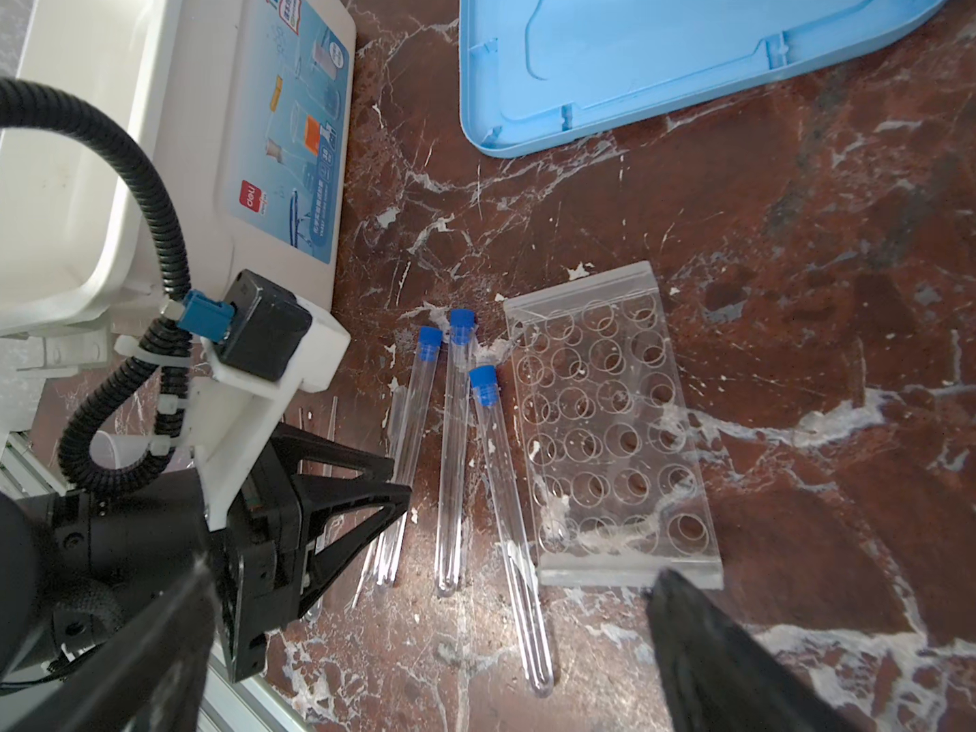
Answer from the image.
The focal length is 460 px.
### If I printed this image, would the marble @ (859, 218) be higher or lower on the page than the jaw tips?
Higher.

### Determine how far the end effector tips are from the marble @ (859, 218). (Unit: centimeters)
Roughly 24.7 centimeters.

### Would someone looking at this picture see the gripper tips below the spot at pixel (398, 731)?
No.

